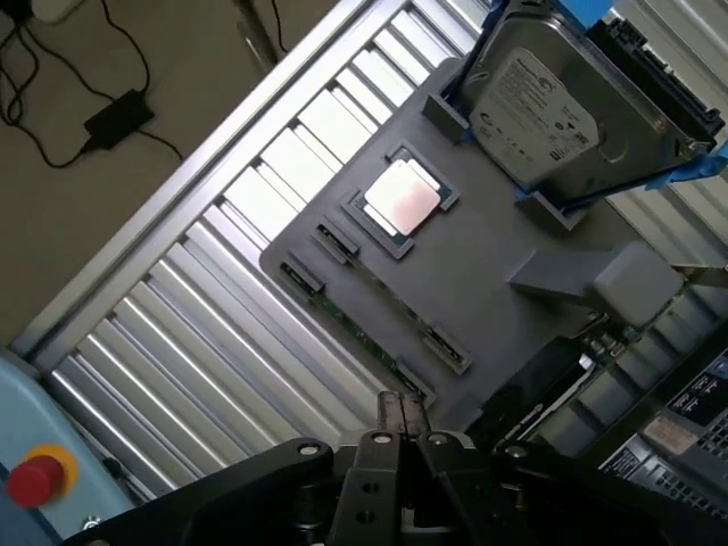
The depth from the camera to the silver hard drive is 213mm.
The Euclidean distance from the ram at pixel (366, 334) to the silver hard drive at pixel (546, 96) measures 191mm.
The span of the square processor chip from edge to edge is 43mm.
